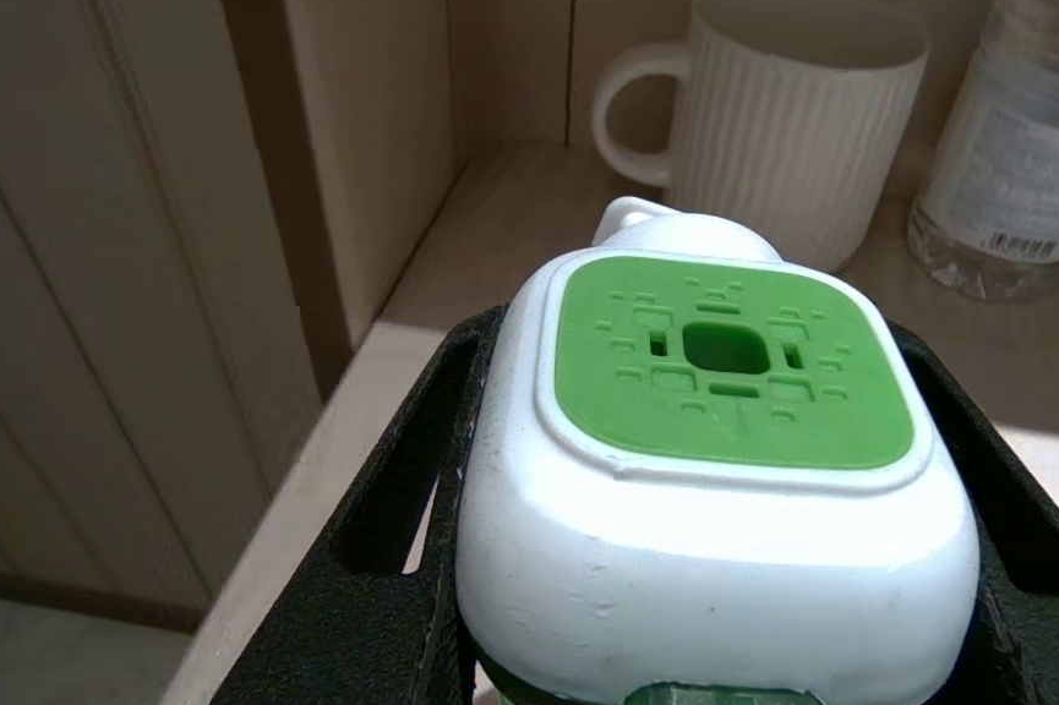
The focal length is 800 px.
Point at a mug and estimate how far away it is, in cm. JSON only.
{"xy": [795, 69], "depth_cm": 27.2}
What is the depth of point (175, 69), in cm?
46.1
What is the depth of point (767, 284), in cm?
8.8
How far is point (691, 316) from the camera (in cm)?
8.2
